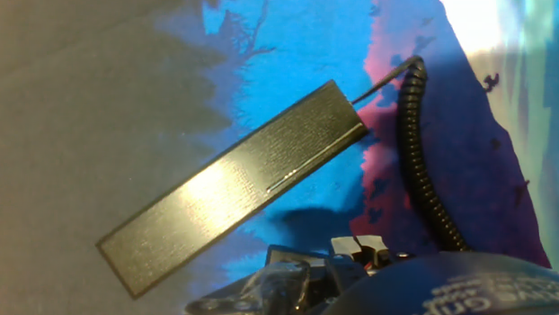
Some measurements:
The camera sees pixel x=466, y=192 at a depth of 28.6 centimeters.
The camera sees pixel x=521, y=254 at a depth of 28.4 centimeters.
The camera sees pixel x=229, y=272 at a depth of 29.1 centimeters.
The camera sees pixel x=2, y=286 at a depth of 29.3 centimeters.
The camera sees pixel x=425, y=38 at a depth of 28.9 centimeters.
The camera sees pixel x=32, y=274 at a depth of 29.3 centimeters.
